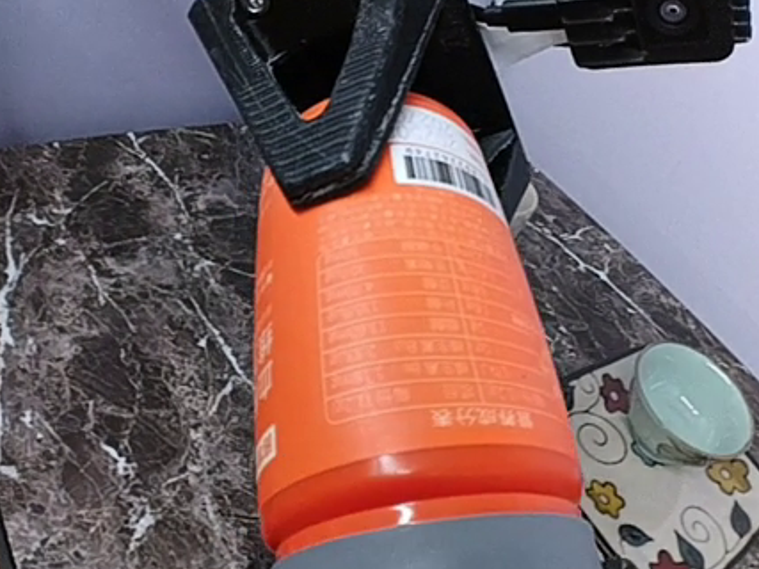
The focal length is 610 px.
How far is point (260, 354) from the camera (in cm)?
9.7
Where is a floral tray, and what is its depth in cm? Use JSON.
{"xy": [679, 521], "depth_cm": 43.1}
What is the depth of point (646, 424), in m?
0.437
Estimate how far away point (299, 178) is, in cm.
10.2
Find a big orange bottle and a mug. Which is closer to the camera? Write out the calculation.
Big orange bottle: at (431, 541), depth: about 6.9 cm
Mug: at (679, 384), depth: about 49.5 cm
Compare the depths: 6.9 < 49.5
Closer: big orange bottle
